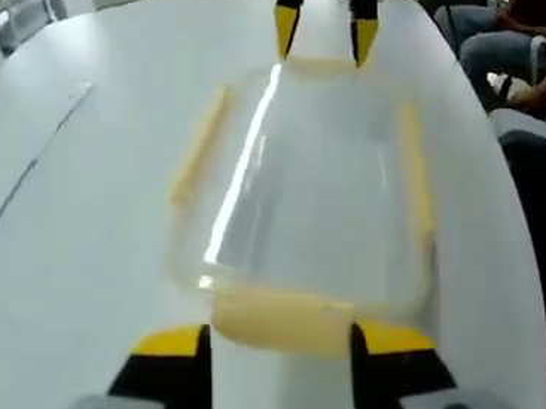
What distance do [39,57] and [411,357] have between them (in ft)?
3.00

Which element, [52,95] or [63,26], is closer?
[52,95]

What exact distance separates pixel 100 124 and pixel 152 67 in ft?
0.45

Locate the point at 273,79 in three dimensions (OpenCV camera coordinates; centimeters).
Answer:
(0.0, -15.7, 37.3)

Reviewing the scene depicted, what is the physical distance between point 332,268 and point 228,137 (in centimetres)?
17.1

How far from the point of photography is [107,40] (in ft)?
1.76

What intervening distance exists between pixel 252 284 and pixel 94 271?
0.453 feet

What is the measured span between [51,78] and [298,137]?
53.2 cm

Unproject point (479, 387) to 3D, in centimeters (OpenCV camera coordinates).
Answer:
(14.4, 13.3, 15.7)

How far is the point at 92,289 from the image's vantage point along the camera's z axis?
22.4 cm

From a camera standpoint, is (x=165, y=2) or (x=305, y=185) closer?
(x=305, y=185)

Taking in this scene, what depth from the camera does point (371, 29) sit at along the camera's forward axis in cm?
23.2

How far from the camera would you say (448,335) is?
18.5 centimetres

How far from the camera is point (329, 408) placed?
16.7 centimetres

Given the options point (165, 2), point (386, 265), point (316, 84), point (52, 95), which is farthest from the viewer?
point (165, 2)

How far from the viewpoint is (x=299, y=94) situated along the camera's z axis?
0.35 meters

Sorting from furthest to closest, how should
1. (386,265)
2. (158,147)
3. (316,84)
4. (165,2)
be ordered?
(165,2) → (316,84) → (158,147) → (386,265)

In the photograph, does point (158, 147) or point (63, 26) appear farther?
point (63, 26)

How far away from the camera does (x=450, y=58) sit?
402 millimetres

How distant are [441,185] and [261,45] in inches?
13.26

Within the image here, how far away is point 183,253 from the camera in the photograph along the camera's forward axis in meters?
0.24

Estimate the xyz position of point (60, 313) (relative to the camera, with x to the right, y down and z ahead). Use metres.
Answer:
(-0.180, 0.096, 0.210)

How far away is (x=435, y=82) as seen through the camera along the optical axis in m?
0.36
